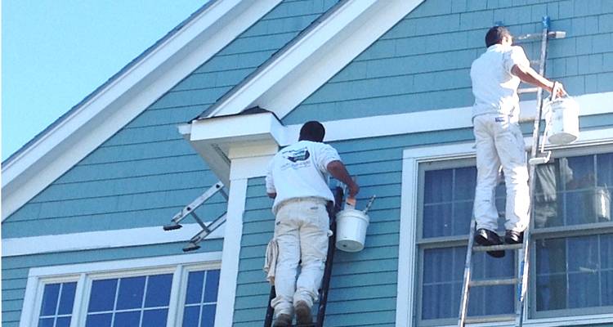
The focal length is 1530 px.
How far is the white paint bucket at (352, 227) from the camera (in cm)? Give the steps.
Endpoints: (352, 208), (352, 252)
Real size ≈ 34.1 cm
Size in pixels = 252 - 208 = 44 px
Distance from the camera = focal length · real size / size in pixels = 1530 · 34.1 / 44 = 1185.8 cm
